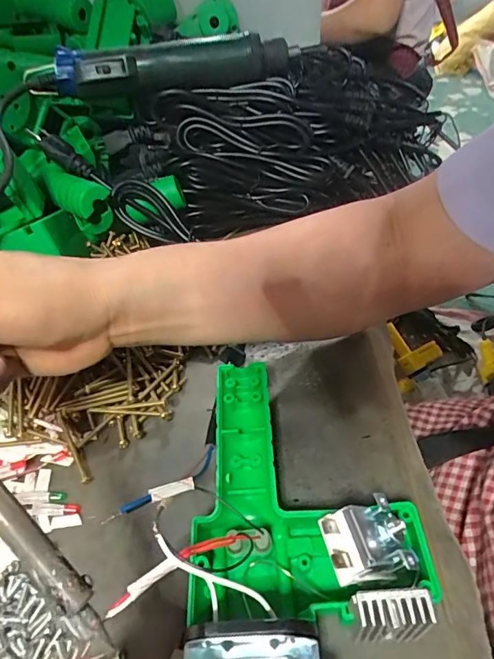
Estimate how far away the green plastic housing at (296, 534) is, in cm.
24.6
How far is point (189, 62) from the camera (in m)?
0.393
